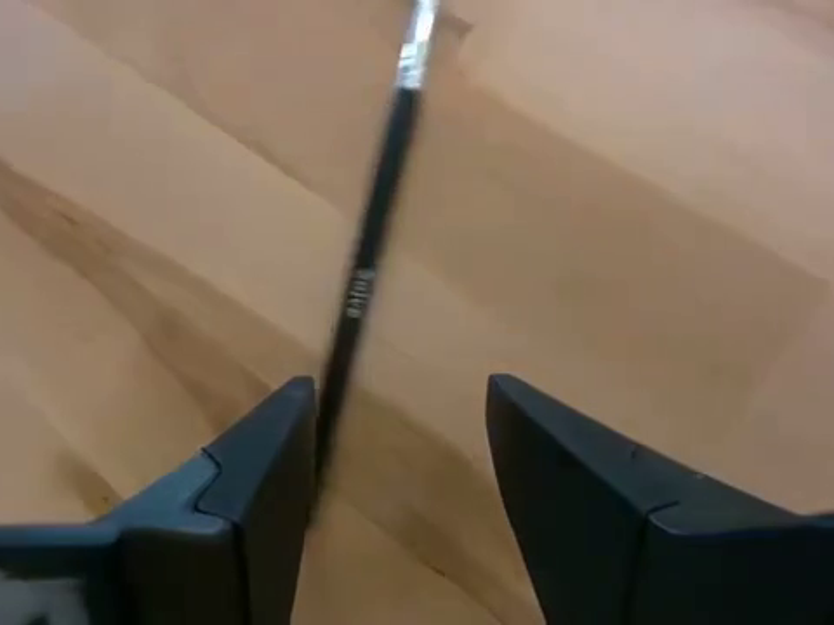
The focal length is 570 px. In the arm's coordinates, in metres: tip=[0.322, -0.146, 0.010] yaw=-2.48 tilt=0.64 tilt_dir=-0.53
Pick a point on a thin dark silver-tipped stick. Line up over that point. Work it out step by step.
Thin dark silver-tipped stick: at (417, 42)
Where the gripper would land: (421, 408)
Offset right in the picture: about 0.001 m
Offset up in the picture: about 0.089 m
Picture right, in the arm's axes = (cos(yaw), sin(yaw)) = (cos(-2.48), sin(-2.48)) = (-0.789, -0.614)
Picture up, in the arm's axes = (-sin(yaw), cos(yaw)) = (0.614, -0.789)
Move = offset right * picture right + offset up * picture up = 0.001 * (-0.789, -0.614) + 0.089 * (0.614, -0.789) = (0.054, -0.071) m
Target = tip + move = (0.322, -0.146) + (0.054, -0.071) = (0.376, -0.217) m
Length of the move = sqrt(0.054^2 + (-0.071)^2) = 0.089 m
Lined up to begin with (within 0.02 m)? 0.089 >= 0.02, so no
